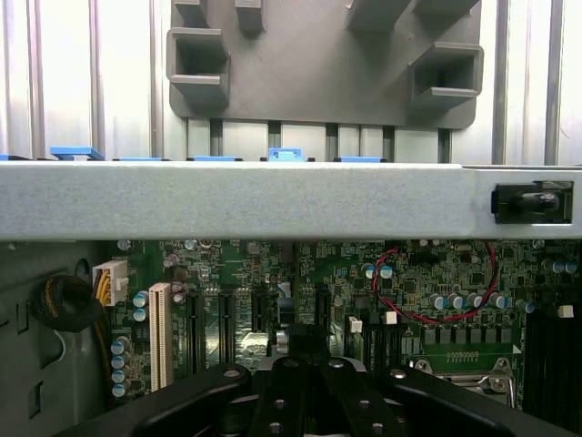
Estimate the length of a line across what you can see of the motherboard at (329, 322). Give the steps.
Physical size ≈ 27.4 cm
Opposite edges: (112, 321), (527, 324)
Size in the image = √((527 - 112)² + (324 - 321)²) = 415 px
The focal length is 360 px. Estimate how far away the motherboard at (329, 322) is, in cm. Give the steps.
Depth = focal length × physical size / size in the image = 360 × 27.4 / 415 = 23.8 cm
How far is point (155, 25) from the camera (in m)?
0.239
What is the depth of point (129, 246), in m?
0.225
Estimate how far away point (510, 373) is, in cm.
24.0
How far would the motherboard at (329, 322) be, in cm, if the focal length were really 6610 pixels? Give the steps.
Depth = focal length × physical size / size in the image = 6610 × 27.4 / 415 = 436.4 cm
